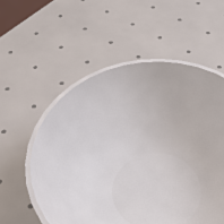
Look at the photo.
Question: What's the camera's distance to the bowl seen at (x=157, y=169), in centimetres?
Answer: 28.2

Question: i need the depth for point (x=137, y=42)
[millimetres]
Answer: 382

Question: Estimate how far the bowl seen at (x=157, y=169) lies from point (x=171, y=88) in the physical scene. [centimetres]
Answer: 6.2

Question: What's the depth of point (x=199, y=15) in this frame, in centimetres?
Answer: 40.2

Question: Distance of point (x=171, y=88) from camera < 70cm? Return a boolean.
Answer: true

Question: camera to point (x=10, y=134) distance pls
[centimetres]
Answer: 32.1

